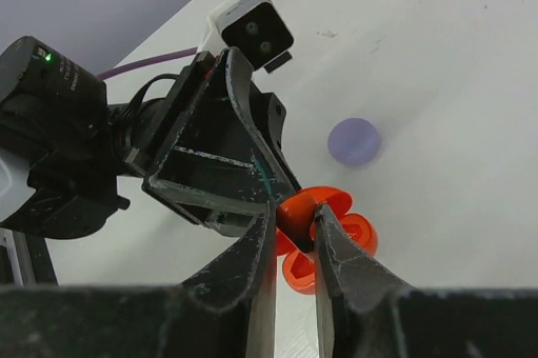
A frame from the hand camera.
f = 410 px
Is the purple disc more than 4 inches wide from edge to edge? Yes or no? No.
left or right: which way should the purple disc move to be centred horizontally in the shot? Left.
